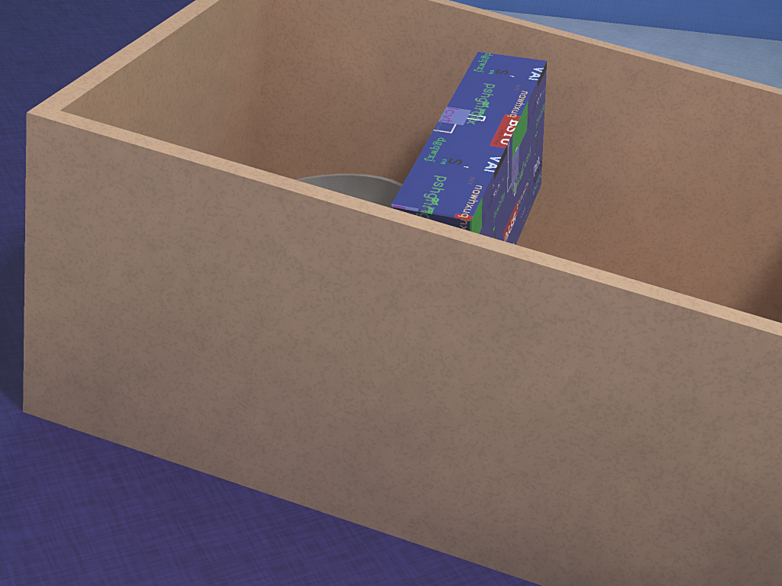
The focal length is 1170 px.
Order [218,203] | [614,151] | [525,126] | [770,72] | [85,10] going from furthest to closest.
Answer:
[770,72] > [85,10] > [614,151] > [525,126] > [218,203]

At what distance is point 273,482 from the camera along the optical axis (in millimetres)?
580

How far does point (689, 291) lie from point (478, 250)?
13.61 inches

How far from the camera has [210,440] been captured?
1.894 ft

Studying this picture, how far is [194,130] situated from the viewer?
69.7 centimetres

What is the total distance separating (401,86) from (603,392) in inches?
13.21

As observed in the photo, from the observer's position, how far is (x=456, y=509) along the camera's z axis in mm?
556

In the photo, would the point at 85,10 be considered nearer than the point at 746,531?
No

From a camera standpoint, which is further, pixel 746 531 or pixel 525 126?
pixel 525 126

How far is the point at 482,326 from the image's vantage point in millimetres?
503

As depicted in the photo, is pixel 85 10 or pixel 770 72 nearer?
pixel 85 10

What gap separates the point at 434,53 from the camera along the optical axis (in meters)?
0.755

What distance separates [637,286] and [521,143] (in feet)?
0.679

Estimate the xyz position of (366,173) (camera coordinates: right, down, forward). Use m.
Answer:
(-0.017, -0.083, 0.811)

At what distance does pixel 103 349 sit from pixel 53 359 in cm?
3.1

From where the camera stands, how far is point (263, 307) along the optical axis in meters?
0.529

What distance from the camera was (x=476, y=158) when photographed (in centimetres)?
62.3

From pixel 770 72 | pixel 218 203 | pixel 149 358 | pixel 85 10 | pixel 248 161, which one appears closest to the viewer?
pixel 218 203

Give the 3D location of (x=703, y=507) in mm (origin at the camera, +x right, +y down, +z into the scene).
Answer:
(139, 95, 517)

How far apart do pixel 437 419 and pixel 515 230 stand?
0.650ft

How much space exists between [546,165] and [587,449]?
0.297 meters

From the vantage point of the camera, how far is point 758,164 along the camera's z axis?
73.4 cm

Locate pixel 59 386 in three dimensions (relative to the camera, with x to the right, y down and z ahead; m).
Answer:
(-0.167, 0.047, 0.587)
